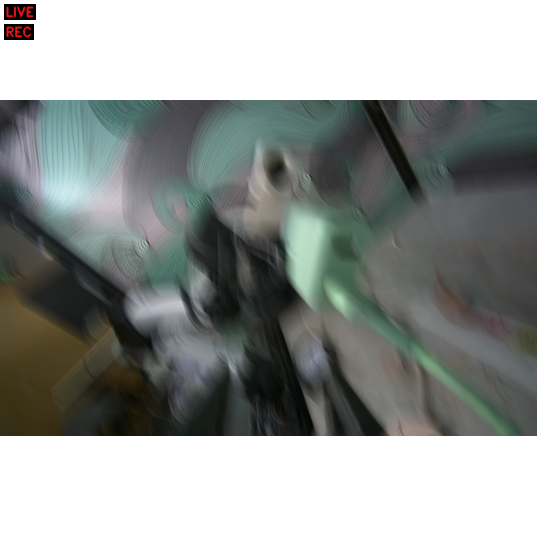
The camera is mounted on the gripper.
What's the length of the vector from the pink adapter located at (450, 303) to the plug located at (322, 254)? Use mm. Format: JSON {"estimate_mm": 338}
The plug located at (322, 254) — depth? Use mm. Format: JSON {"estimate_mm": 83}
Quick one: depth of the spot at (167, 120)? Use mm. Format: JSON {"estimate_mm": 559}
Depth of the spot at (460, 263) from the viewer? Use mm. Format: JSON {"estimate_mm": 413}
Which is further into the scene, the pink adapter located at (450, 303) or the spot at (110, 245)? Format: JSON {"estimate": "spot at (110, 245)"}
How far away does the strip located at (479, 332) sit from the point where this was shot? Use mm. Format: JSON {"estimate_mm": 285}
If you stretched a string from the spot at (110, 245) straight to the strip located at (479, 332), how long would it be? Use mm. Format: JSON {"estimate_mm": 920}
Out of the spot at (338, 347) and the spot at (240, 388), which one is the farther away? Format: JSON {"estimate": "spot at (338, 347)"}
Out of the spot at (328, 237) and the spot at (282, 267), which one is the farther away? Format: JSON {"estimate": "spot at (282, 267)"}
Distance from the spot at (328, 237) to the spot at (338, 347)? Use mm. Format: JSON {"estimate_mm": 470}
